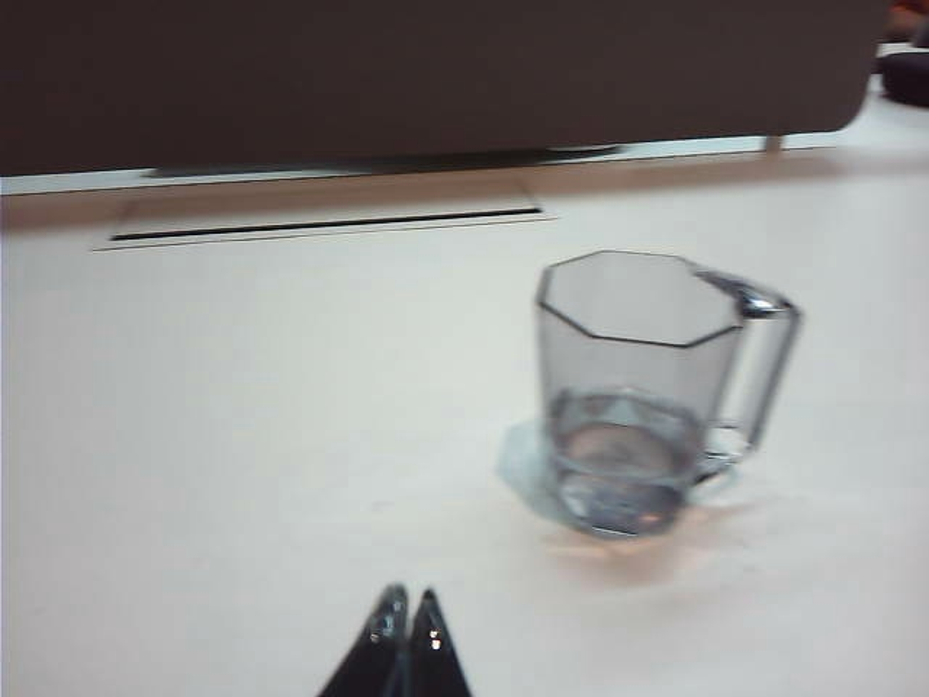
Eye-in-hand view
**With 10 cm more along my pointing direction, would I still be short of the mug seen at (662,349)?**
yes

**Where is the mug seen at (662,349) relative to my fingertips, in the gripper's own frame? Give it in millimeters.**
72 to the right, then 30 down, then 134 forward

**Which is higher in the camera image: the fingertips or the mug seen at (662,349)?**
the mug seen at (662,349)

